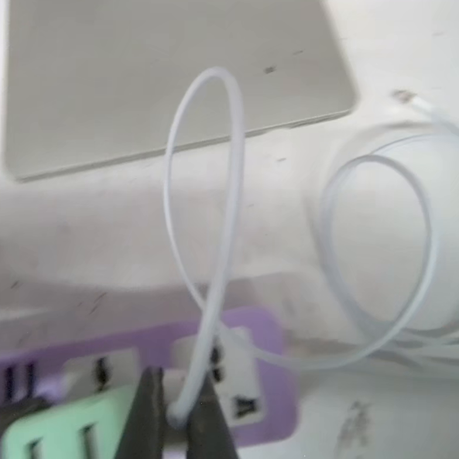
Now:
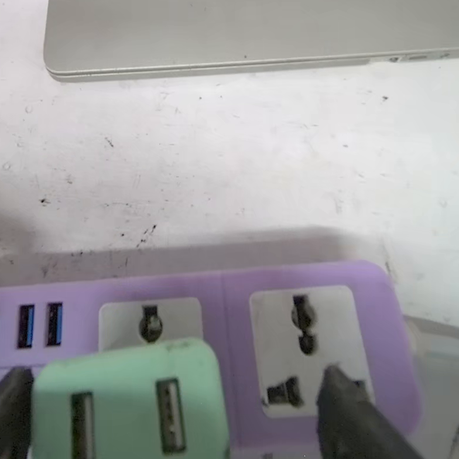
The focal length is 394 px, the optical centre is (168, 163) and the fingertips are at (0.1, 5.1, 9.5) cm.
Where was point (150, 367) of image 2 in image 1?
[78, 417]
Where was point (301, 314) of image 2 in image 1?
[215, 351]
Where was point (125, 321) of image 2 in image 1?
[83, 371]
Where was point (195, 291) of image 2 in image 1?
[135, 342]
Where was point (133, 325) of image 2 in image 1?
[88, 375]
